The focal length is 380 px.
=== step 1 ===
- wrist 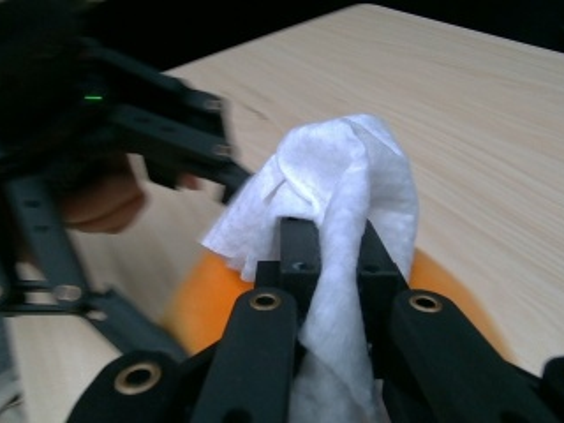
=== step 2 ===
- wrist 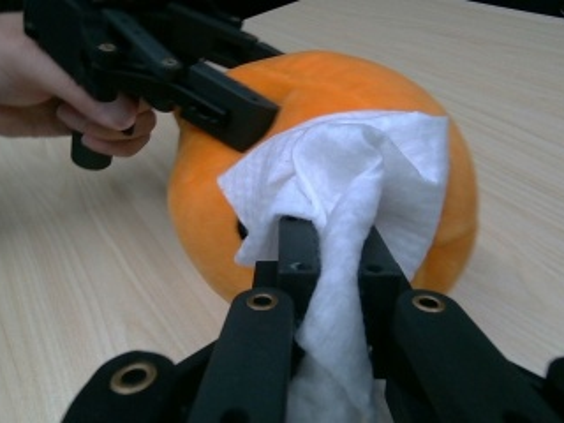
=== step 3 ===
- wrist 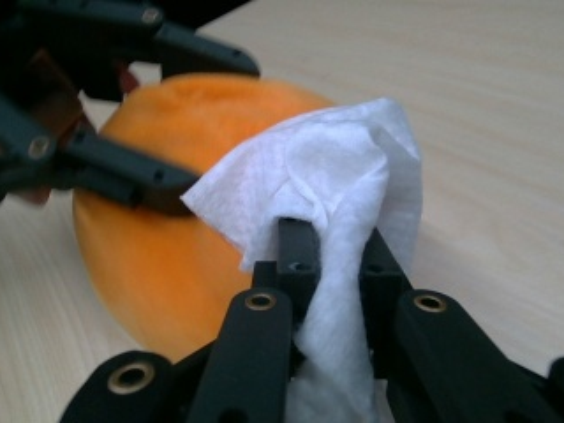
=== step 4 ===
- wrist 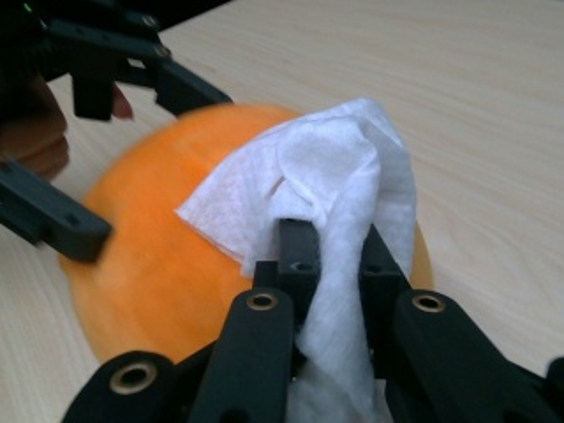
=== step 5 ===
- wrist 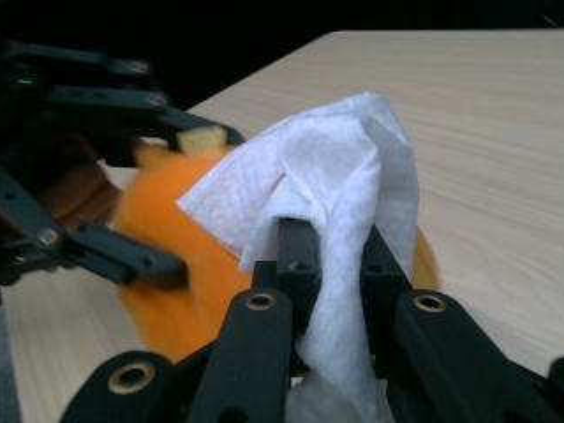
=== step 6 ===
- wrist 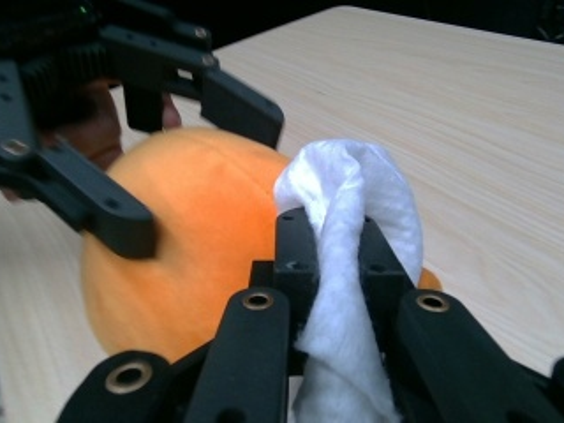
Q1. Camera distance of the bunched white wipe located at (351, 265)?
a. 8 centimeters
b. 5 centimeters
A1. a.

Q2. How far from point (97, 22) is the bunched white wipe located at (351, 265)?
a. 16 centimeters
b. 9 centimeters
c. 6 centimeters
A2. a.

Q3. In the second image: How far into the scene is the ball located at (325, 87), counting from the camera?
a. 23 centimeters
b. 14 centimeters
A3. b.

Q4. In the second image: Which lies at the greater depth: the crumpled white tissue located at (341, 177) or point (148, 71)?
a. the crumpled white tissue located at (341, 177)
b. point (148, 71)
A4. b.

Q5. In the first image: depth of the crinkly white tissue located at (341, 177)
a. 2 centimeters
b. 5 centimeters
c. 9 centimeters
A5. c.

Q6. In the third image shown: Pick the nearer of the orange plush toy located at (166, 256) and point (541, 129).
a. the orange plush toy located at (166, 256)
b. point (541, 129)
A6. a.

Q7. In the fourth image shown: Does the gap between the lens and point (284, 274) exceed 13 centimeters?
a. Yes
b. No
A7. b.

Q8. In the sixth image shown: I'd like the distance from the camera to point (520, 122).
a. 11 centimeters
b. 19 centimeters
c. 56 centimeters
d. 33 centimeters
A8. d.

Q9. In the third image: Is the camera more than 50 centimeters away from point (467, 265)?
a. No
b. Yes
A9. a.

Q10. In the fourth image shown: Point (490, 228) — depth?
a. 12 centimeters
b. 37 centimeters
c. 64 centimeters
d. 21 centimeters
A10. d.

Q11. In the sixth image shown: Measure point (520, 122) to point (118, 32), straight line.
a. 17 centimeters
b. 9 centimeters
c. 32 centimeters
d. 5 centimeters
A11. c.

